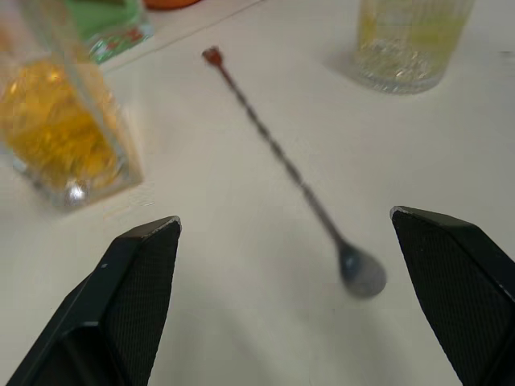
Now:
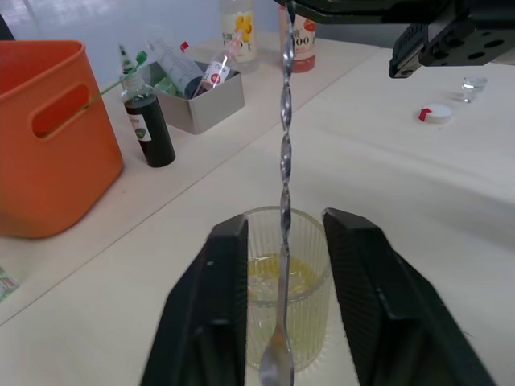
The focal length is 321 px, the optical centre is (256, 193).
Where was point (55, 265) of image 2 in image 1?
[185, 28]
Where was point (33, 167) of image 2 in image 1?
out of view
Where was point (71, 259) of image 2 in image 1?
[198, 25]
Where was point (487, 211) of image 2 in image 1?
out of view
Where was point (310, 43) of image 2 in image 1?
out of view
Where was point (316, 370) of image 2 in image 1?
[439, 90]
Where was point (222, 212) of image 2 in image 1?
[342, 0]
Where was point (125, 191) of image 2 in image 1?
out of view
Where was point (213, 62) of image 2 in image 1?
out of view
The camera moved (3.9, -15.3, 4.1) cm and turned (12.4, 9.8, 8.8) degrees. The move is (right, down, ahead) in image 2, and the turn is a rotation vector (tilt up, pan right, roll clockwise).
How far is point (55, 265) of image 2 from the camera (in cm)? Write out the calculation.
Same point in image 1: (185, 28)
Lens distortion: small
Corrected for the turn = (185, 28) rotated by (-12.4, -9.8, -8.8) degrees = (114, 118)
Parallax in y = 118 - 265 = -147 px
Pixels from centre = 118 - 193 = -75 px
Depth = (focal length × move down - pixels from centre × move ahead) / parallax = (321 × (-15.3) - (-75) × 4.1) / (-147) = (-4911.3 - (-307.5)) / (-147) = -4603.8 / (-147) = 31.3 cm
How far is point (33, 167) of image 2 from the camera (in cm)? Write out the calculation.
Same point in image 1: out of view, so can't triangulate
Depth by eye ≈ 27.8 cm
